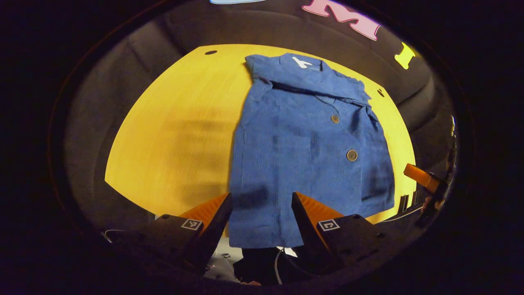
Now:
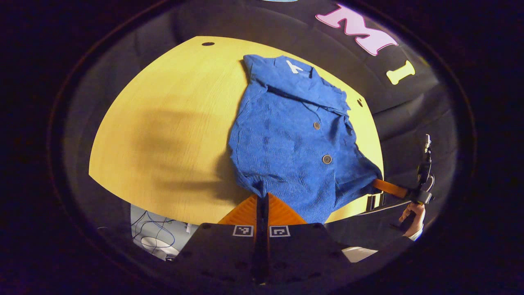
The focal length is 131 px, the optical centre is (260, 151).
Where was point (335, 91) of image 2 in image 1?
[350, 82]
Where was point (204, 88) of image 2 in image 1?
[209, 94]
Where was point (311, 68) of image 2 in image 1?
[320, 61]
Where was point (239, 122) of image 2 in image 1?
[243, 122]
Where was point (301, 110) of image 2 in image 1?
[315, 103]
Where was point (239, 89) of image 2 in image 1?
[243, 90]
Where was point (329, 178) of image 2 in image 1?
[355, 179]
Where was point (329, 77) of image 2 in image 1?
[342, 69]
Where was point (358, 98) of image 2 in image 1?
[378, 88]
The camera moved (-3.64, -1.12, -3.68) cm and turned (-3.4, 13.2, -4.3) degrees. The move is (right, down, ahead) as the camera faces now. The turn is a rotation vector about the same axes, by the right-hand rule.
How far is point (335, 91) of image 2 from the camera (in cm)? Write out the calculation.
Same point in image 1: (350, 82)
Lens distortion: too large to triangulate
Depth: about 41.5 cm
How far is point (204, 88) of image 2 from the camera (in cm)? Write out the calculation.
Same point in image 1: (209, 94)
Lens distortion: too large to triangulate
Depth: about 27.8 cm
